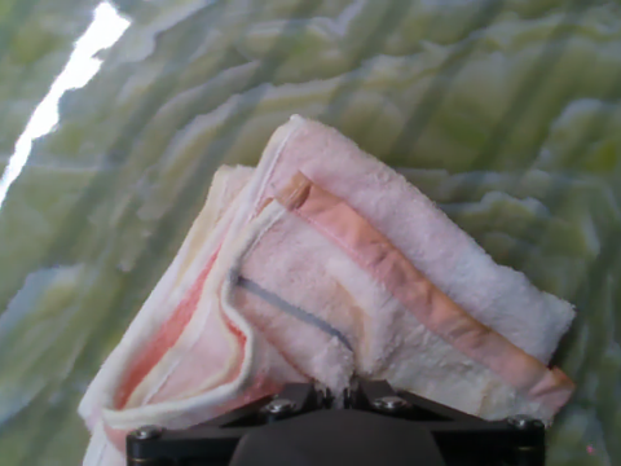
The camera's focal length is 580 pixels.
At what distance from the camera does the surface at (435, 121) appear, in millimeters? 296 mm
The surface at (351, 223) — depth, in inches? 8.2 in
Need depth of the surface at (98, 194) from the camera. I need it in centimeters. 30.0 cm
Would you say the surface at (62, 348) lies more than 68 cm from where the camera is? No
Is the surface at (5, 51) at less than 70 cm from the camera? Yes
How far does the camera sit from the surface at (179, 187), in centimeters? 29.9 cm
